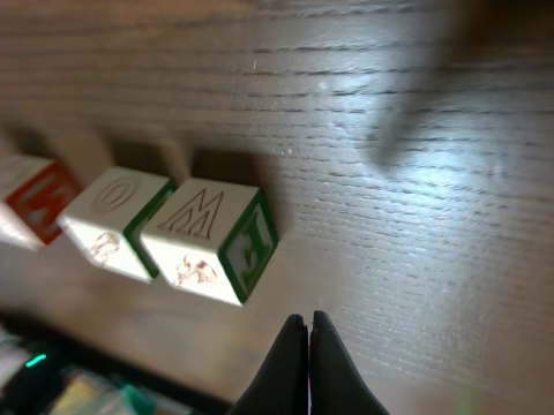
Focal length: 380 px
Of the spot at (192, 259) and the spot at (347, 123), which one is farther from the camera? The spot at (192, 259).
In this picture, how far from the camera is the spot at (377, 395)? Around 8.4 in.
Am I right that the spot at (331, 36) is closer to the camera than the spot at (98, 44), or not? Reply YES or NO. YES.
